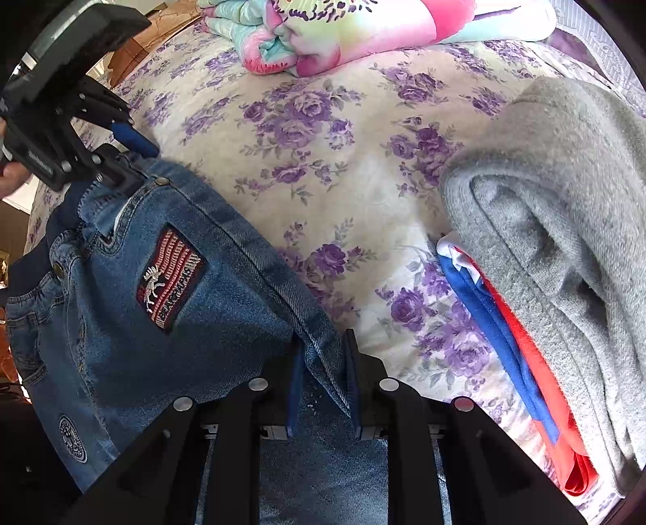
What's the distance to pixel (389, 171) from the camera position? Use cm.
12.3 centimetres
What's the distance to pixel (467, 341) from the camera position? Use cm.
10.4 centimetres
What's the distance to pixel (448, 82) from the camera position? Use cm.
13.3 centimetres
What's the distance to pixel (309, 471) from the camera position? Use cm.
9.7 centimetres
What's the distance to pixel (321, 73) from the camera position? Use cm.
13.0 centimetres
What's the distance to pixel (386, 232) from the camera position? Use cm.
11.9 centimetres
